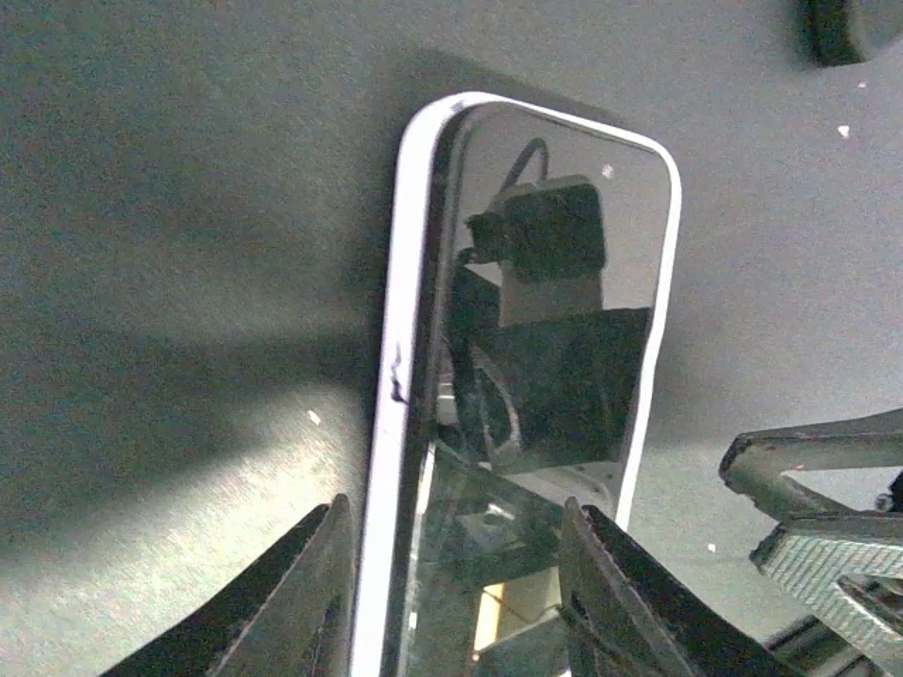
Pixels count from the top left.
what's the side-to-side gap from the fingers to the pale case at (411,282)
(in centimetres)
Answer: 1.0 to the left
Along the approach axis, how far is the pale case at (411,282) ahead of the jaws? (in centimetres)
Answer: 3.7
To point directly at the pale case at (411,282), which way does the arm need to shift in the wrist camera view, upward or downward?
Answer: up
